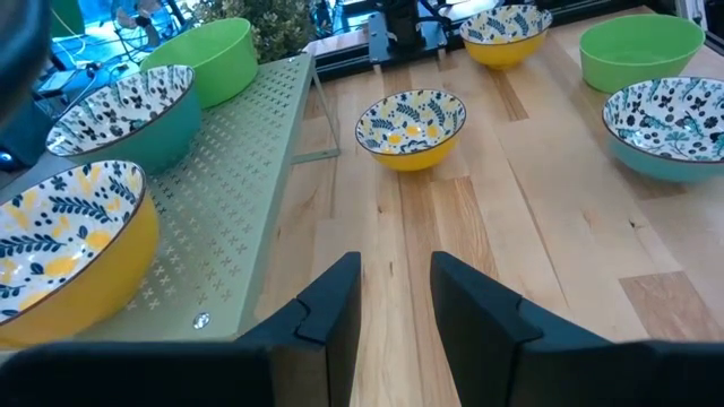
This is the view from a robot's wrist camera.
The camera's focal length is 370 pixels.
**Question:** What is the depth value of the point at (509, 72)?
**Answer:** approximately 51.4 cm

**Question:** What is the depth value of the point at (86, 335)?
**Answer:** approximately 20.4 cm

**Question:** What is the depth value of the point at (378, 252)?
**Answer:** approximately 36.2 cm

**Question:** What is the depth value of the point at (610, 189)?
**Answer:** approximately 34.4 cm

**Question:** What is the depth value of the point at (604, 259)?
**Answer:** approximately 30.0 cm

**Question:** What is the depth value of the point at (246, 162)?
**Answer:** approximately 28.5 cm

